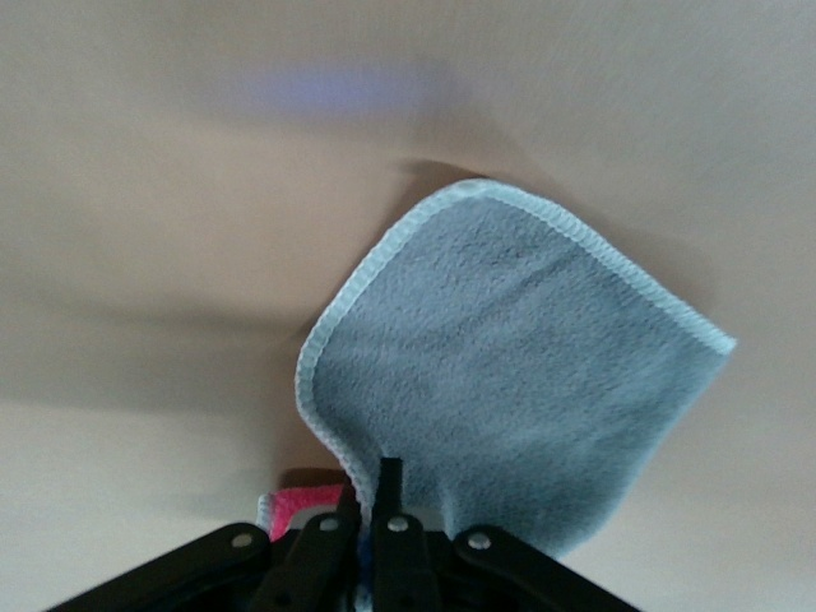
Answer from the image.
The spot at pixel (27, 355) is 0.0 centimetres above the table.
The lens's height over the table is 12.2 centimetres.
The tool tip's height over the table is 2.9 centimetres.
